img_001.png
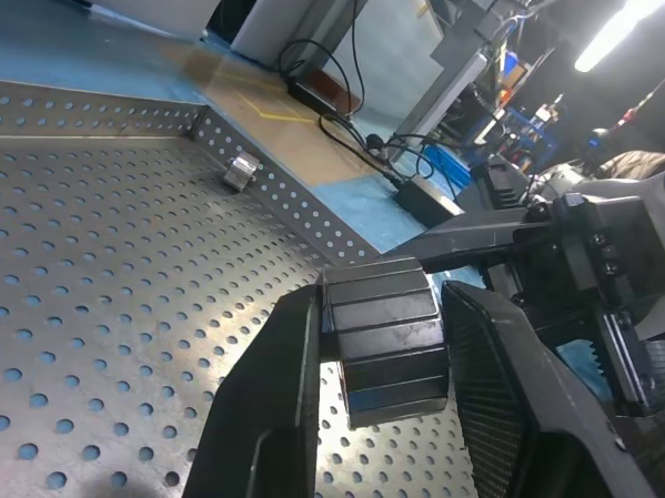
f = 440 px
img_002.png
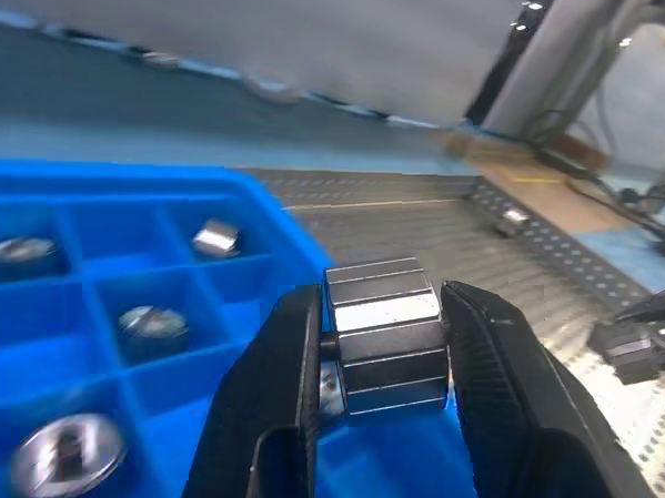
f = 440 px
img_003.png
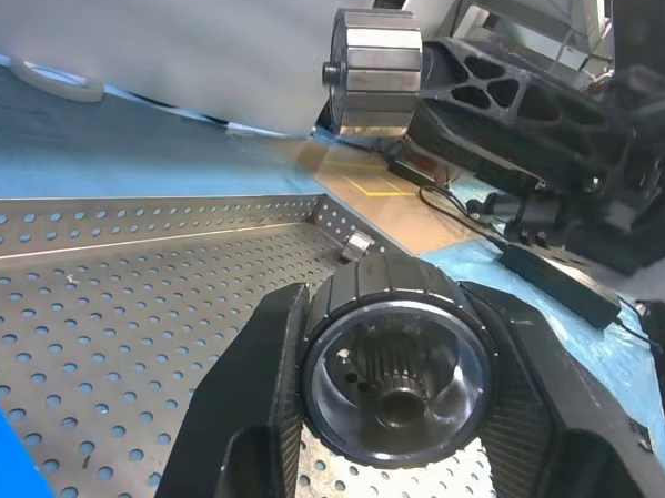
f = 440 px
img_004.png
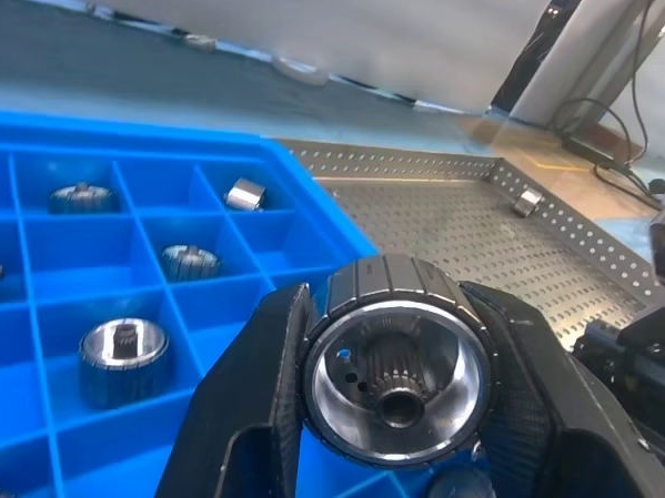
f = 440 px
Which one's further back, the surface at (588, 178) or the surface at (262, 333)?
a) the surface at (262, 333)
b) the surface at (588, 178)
b
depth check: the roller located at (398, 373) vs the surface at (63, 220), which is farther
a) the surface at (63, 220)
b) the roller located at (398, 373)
a
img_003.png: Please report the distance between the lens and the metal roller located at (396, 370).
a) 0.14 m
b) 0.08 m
b
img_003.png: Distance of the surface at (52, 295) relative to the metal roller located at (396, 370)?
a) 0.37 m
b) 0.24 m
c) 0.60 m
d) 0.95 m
b
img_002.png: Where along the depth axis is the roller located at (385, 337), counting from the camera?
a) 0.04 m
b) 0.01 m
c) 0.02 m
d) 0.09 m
d
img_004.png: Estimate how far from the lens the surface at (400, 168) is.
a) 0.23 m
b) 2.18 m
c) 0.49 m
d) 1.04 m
c
